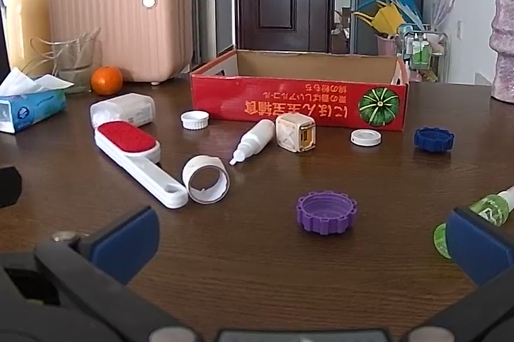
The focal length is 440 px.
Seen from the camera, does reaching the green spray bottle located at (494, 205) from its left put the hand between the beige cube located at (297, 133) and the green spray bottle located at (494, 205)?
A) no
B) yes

B) yes

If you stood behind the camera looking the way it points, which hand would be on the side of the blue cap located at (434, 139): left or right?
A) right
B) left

A) right

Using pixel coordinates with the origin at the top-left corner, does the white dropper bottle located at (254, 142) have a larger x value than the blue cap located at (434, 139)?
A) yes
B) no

B) no

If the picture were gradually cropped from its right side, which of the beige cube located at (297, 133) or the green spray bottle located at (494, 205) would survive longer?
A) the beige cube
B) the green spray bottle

A) the beige cube

